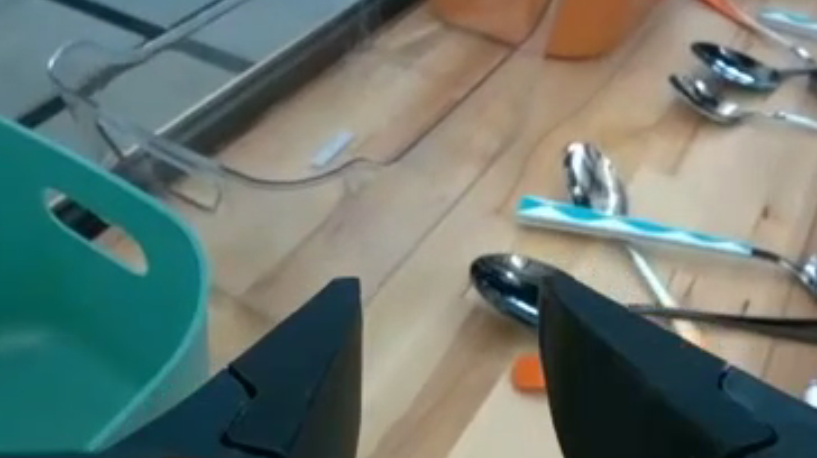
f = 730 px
How far forward must the end effector still travel before its fingertips draw even with the teal spoon near 714,243? (Unit: cm) Just the number.
=> 24.7
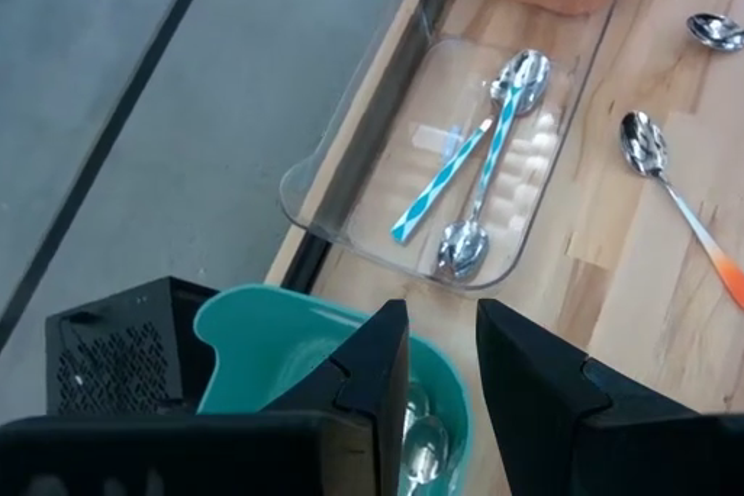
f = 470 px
How far forward must the end effector still travel before its fingertips draw even with the teal bin near 257,338? (Unit: cm) Just the number.
=> 20.3
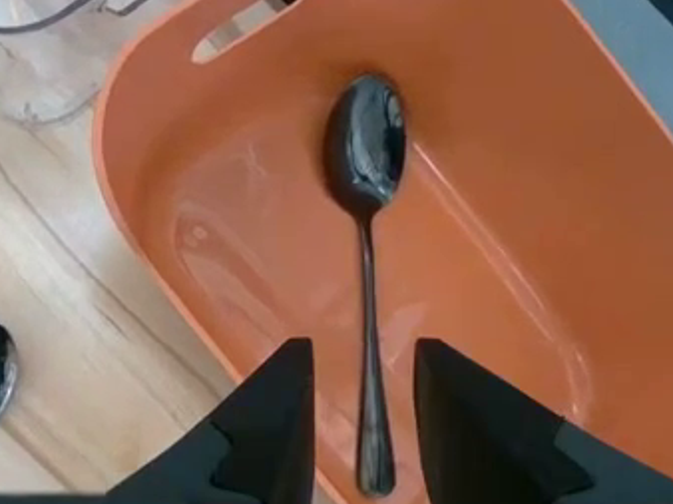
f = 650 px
How far forward must the end effector still travel before its fingertips draw even with the orange bin near 616,214? (Unit: cm) Just the number.
=> 17.6
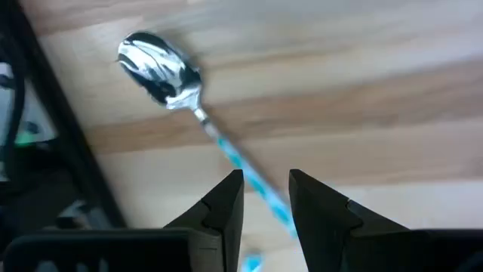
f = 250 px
How far forward must the end effector still travel before its fingertips draw even with the teal-handled shiny spoon near 163,67? (Unit: cm) Just the number.
=> 5.7
